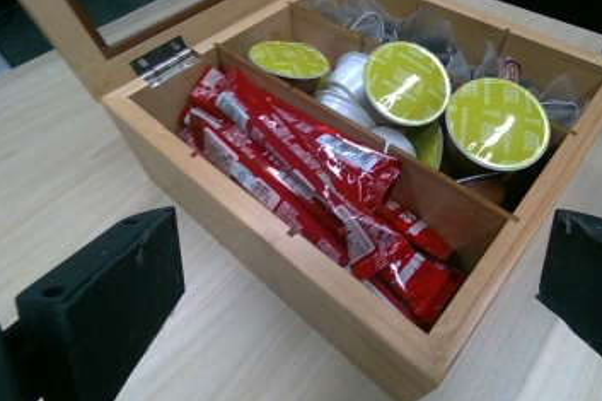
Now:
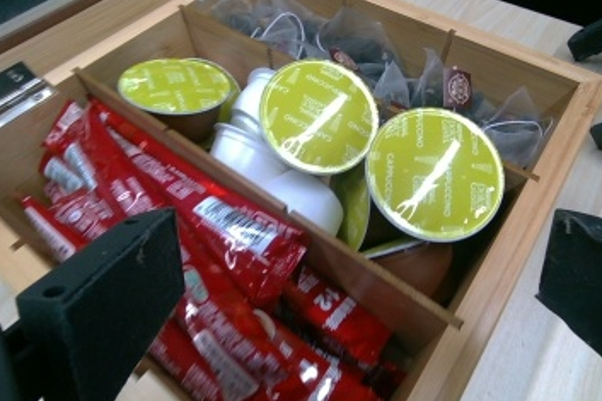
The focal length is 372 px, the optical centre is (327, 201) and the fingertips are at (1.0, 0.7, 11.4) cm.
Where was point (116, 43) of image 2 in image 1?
[244, 26]
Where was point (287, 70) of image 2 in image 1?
[384, 48]
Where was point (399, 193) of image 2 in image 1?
[471, 135]
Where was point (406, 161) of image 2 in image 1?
[476, 113]
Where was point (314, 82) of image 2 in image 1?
[404, 58]
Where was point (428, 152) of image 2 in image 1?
[492, 108]
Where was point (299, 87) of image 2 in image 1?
[393, 61]
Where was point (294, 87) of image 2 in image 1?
[389, 61]
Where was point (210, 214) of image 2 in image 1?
[329, 143]
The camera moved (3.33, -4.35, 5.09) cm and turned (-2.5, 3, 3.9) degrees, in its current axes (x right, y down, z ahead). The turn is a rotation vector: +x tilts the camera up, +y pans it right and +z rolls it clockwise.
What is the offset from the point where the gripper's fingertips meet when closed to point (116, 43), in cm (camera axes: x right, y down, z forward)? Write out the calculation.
Same point in image 1: (244, 26)
Lens distortion: small
Corrected for the turn = (244, 26) rotated by (2.5, -3, -3.9) degrees = (208, 10)
Parallax in x = 208 − 116 = 92 px
Pixels from centre = 208 − 327 = -119 px
Depth = (focal length × move right − pixels from centre × move ahead) ÷ parallax = (372 × 3.33 − (-119) × 5.09) ÷ 92 = (1238.76 − (-605.71)) ÷ 92 = 1844.47 ÷ 92 = 20.0 cm
Right of the camera ≈ -11.4 cm
Down from the camera ≈ -8.7 cm
From the fingertips = (right, down, depth) − fingertips = (-11.4, -8.7, 20.0) − (1.0, 0.7, 11.4) = (-12.4, -9.4, 8.6) cm
If I closed now, would that point be between the fingertips? no
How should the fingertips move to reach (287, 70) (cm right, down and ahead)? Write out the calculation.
Same point in image 1: (384, 48)
Lens distortion: small
Corrected for the turn = (384, 48) rotated by (2.5, -3, -3.9) degrees = (354, 27)
Parallax in x = 354 − 287 = 67 px
Pixels from centre = 354 − 327 = 27 px
Depth = (focal length × move right − pixels from centre × move ahead) ÷ parallax = (372 × 3.33 − 27 × 5.09) ÷ 67 = (1238.76 − 137.43) ÷ 67 = 1101.33 ÷ 67 = 16.4 cm
Right of the camera = (x − centre x) × depth ÷ focal length = (287 − 327) × 16.4 ÷ 372 = -1.8 cm
Down from the camera = (y − centre y) × depth ÷ focal length = (70 − 201) × 16.4 ÷ 372 = -5.8 cm
From the fingertips = (right, down, depth) − fingertips = (-1.8, -5.8, 16.4) − (1.0, 0.7, 11.4) = (-2.8, -6.5, 5.0) cm
If I closed now, would that point be between the fingertips? no
